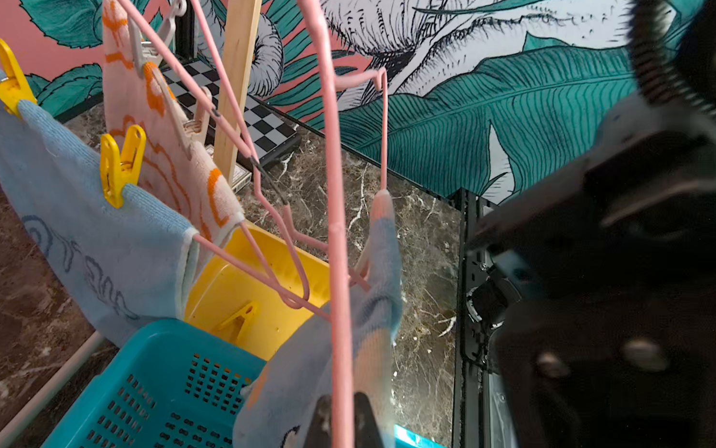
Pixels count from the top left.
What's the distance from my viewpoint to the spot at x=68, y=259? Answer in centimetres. roughly 27.0cm
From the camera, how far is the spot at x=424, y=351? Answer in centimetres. roughly 50.8cm
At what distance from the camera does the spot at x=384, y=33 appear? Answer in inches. roughly 25.3in
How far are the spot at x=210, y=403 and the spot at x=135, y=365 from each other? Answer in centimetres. roughly 9.9cm
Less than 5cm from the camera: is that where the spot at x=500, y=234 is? no
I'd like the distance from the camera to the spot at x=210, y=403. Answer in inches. roughly 13.1in
